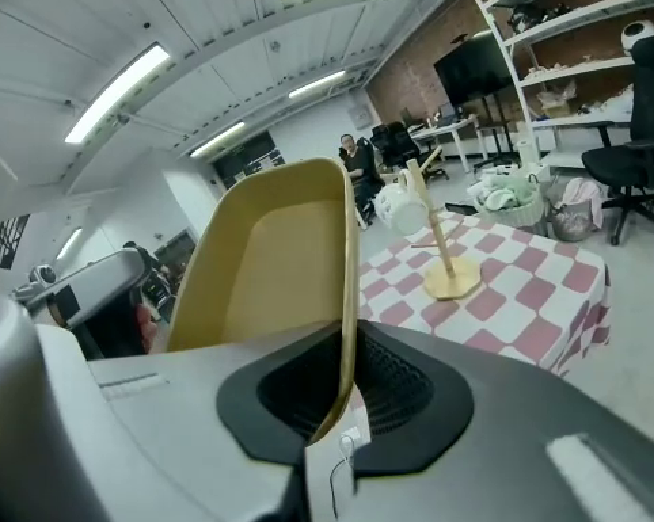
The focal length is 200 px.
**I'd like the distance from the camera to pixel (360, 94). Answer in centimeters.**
427.5cm

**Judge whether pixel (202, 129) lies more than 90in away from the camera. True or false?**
True

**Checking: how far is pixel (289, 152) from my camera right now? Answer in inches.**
184.6in

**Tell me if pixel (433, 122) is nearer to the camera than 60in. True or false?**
False

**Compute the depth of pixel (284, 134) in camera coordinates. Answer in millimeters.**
4518mm

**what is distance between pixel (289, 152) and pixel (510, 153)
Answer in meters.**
4.663m

